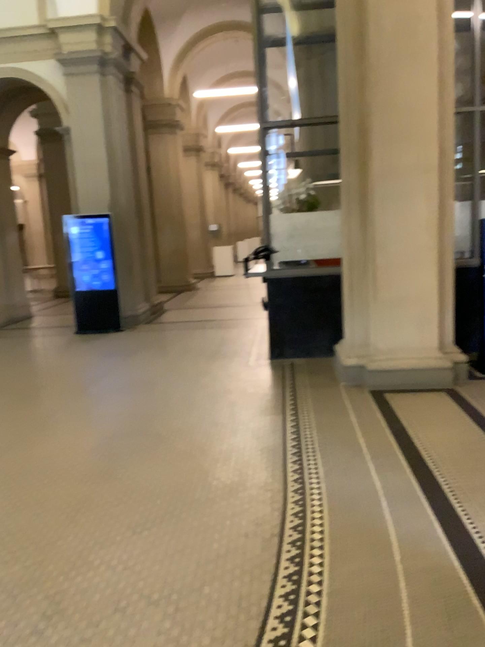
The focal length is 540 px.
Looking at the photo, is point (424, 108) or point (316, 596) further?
point (424, 108)

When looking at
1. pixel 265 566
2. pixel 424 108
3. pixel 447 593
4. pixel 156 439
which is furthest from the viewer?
pixel 424 108

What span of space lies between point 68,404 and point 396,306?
2962 millimetres

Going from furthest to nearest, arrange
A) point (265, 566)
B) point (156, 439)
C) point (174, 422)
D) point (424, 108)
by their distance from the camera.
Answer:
point (424, 108) → point (174, 422) → point (156, 439) → point (265, 566)

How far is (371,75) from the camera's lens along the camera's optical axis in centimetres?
445

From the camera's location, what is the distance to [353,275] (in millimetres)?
4805

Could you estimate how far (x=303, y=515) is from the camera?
267 centimetres

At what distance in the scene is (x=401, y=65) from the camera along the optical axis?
14.4ft

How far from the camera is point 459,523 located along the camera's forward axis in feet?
8.27

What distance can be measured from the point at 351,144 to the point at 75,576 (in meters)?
3.85

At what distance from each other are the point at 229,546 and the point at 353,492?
30.8 inches

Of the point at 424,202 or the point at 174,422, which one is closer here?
the point at 174,422

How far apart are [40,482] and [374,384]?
2793 millimetres

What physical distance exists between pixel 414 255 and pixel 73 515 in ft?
11.0

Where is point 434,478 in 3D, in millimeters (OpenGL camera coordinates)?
(1056, -862, -2994)

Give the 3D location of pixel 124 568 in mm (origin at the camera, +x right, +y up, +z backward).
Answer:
(-517, -1067, -2340)

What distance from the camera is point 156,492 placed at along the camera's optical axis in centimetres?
300

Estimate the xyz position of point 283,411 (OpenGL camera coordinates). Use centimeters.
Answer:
(30, -70, -418)

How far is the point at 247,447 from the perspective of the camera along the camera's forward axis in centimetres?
355

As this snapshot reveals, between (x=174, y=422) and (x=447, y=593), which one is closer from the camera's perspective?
(x=447, y=593)

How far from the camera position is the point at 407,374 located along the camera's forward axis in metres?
4.66

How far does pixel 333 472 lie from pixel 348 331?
6.36 ft

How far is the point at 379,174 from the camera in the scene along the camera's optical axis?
451 centimetres
